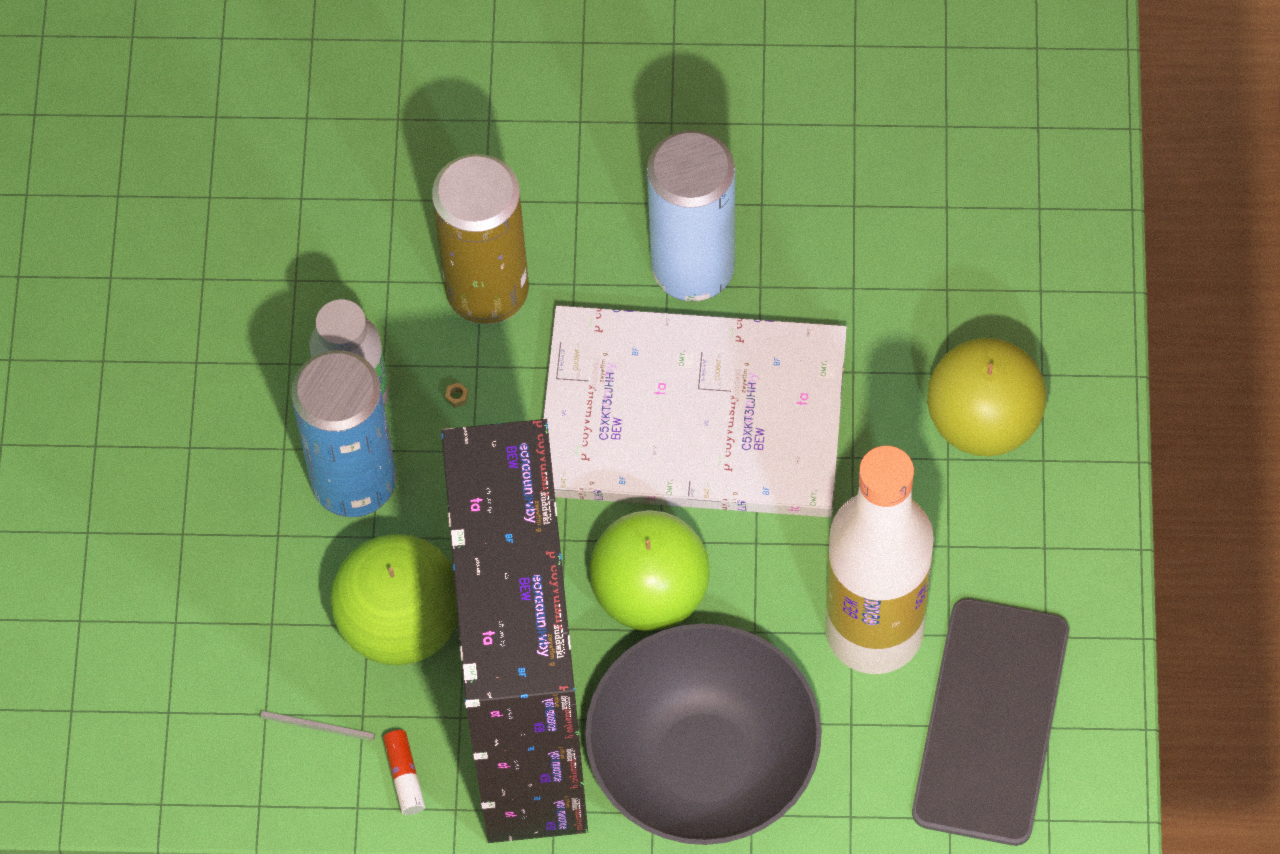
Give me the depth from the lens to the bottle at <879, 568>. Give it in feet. 7.9 ft
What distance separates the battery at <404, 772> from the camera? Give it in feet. 8.2 ft
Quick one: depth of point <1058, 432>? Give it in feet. 8.6 ft
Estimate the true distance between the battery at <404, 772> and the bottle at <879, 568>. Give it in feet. 1.1 ft
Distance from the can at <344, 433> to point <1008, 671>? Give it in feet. 1.4 ft
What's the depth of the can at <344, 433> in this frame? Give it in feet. 8.1 ft
